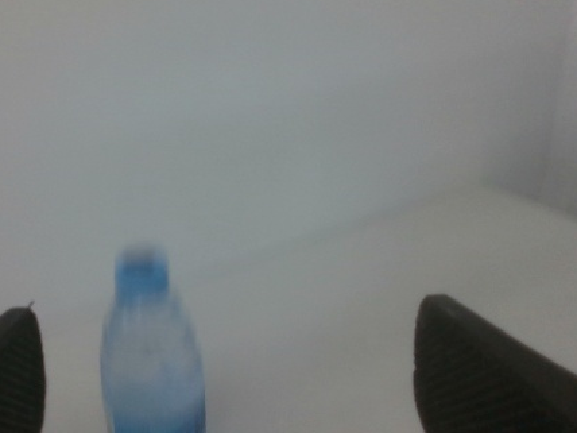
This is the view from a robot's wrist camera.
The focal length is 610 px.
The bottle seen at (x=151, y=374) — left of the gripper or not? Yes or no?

yes

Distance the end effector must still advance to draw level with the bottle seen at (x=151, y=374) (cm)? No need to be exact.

19 cm

